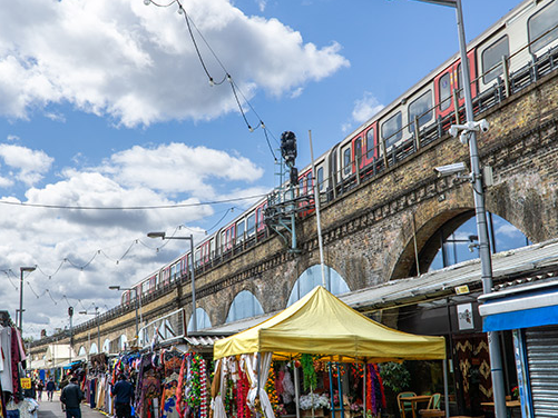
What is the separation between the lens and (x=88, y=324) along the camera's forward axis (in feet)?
254

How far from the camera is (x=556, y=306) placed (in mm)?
6069

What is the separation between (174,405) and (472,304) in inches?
273

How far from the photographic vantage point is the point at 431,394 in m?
15.8

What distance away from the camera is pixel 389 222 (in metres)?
18.4

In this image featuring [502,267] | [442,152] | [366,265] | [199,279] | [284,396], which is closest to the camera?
[502,267]

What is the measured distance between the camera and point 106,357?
103 ft

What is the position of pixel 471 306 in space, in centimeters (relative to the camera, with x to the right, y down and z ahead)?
(368, 187, 1274)

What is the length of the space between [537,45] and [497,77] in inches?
43.3

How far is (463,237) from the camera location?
16.4 metres

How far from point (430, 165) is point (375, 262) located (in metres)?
3.84

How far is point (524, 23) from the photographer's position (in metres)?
16.1

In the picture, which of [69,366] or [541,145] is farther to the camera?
[69,366]

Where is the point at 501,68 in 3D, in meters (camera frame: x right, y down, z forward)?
(5.52, -3.50, 16.64)

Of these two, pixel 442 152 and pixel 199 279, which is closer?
pixel 442 152

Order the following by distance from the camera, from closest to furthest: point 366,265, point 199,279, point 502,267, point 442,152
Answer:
point 502,267
point 442,152
point 366,265
point 199,279

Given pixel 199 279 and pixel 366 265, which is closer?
pixel 366 265

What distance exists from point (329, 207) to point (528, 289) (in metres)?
15.7

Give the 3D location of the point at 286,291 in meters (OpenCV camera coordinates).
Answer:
(0.29, 3.25, 25.54)

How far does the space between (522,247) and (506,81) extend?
3555 mm

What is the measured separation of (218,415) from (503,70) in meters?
9.80

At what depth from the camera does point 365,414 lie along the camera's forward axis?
12.9 meters

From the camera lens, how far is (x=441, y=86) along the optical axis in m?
19.0
